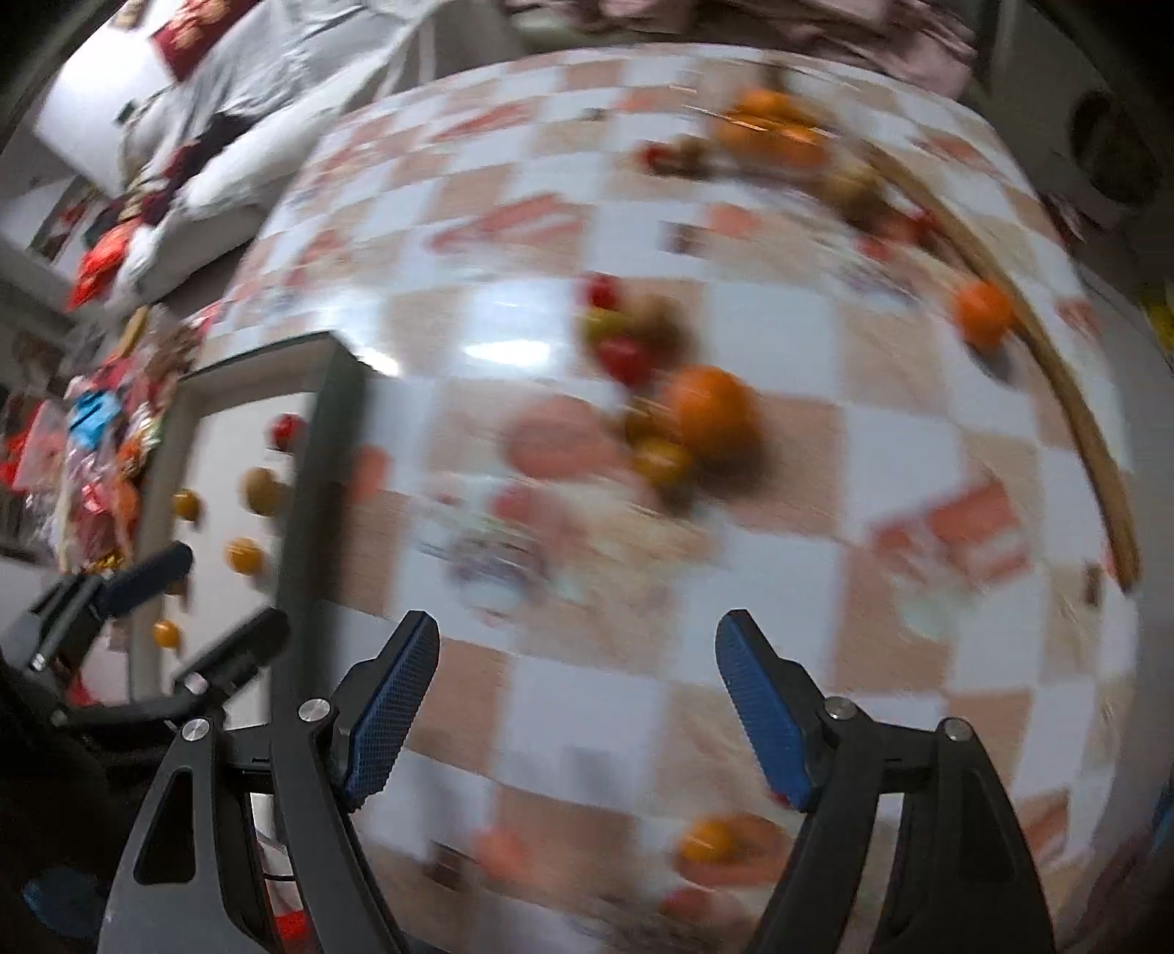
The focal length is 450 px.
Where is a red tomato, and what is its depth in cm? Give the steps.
Location: (625, 359)
Endpoints: (599, 344), (650, 375)
Span in the image = sqrt((650 - 599)^2 + (375 - 344)^2) = 60 px
Real span ≈ 2.6 cm
Distance from the camera = focal length * real span / span in the image = 450 * 2.6 / 60 = 19.5 cm
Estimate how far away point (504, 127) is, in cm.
28.4
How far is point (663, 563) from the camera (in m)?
0.18
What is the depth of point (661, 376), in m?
0.20
